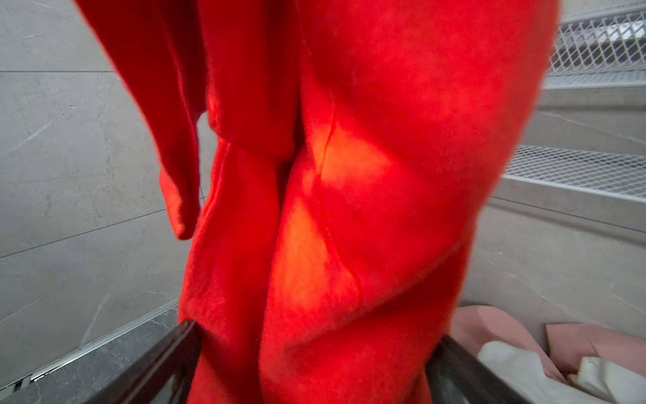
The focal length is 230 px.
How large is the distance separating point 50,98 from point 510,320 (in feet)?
2.61

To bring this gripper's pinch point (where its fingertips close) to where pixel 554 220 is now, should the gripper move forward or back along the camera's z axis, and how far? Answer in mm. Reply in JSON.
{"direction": "forward", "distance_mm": 207}

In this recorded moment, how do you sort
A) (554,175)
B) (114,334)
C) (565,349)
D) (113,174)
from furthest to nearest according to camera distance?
1. (114,334)
2. (113,174)
3. (565,349)
4. (554,175)

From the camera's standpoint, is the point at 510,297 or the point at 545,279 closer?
the point at 545,279

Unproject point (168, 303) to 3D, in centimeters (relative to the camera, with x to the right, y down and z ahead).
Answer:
(-34.7, 23.4, 55.7)

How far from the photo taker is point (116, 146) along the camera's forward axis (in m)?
0.43

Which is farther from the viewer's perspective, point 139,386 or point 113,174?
point 113,174

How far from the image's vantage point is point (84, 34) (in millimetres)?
370

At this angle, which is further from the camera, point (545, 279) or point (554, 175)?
point (545, 279)

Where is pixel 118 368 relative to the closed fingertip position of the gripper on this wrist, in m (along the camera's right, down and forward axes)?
(-0.320, 0.213, 0.286)

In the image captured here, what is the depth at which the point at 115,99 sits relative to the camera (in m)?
0.41

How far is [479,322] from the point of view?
13.22 inches

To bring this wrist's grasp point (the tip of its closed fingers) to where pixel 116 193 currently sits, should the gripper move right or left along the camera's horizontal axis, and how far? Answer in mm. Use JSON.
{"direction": "left", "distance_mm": 377}

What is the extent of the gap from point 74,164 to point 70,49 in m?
0.17

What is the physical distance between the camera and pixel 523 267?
1.121ft

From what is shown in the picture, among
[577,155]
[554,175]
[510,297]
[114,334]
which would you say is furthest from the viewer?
[114,334]

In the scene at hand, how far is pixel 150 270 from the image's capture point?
1.699 feet

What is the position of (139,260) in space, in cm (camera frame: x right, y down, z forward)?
(-37.3, 12.1, 49.8)

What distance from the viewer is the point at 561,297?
318mm

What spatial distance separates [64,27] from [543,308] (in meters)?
0.84

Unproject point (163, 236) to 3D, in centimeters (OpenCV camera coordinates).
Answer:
(-33.2, 7.3, 51.6)

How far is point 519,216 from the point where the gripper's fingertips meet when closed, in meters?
0.39

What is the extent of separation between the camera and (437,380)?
0.08 metres

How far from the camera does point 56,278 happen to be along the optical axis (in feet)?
1.39

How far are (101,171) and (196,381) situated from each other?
0.50m

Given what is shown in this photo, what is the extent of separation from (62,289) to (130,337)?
0.513ft

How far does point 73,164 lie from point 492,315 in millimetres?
735
